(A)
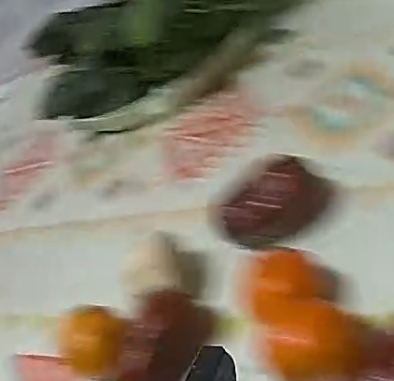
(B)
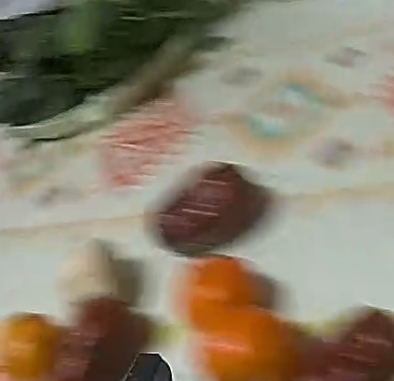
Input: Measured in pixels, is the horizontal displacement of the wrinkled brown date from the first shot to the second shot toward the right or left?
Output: left
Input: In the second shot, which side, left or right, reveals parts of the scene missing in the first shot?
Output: right
